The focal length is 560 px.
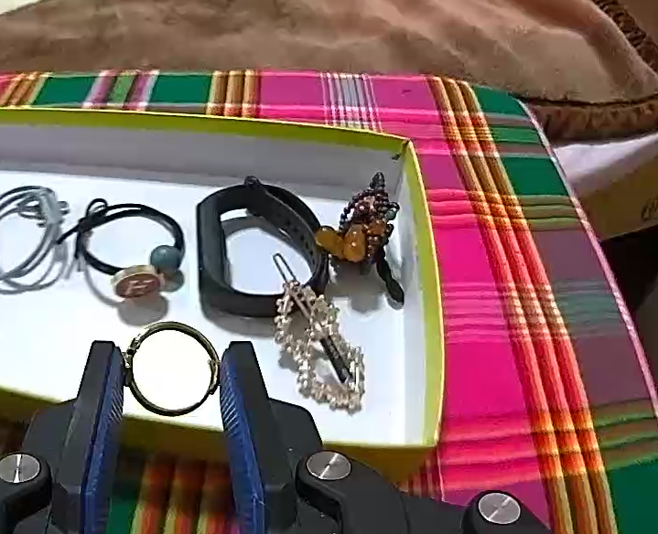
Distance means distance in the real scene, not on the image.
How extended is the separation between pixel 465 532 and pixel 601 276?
222mm

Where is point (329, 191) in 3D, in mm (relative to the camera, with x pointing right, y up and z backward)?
(0, 36, -275)

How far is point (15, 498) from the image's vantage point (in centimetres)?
6.6

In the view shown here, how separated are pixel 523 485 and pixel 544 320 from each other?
0.257ft

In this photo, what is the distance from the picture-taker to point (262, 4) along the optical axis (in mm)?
562

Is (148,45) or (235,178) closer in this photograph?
(235,178)

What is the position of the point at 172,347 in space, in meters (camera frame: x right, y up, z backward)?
(-0.037, -0.020, -0.133)

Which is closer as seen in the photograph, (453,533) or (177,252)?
(453,533)

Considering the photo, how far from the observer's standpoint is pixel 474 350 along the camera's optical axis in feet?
0.74

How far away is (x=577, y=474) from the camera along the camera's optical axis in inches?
7.58

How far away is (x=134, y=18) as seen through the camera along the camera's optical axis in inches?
20.44

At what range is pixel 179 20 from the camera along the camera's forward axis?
528mm

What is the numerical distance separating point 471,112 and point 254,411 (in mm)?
293

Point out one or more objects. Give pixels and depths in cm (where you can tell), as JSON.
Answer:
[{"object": "black wristband", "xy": [258, 244], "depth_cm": 24.8}, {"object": "thin round gold ring", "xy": [171, 369]}, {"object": "pearl hair clip", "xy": [322, 347], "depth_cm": 20.3}, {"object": "brown butterfly clip", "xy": [359, 226], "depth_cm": 22.9}]

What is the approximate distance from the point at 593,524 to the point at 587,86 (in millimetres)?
497

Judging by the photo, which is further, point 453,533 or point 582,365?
point 582,365

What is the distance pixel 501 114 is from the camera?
34.7 centimetres

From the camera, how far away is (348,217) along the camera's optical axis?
24.7 centimetres
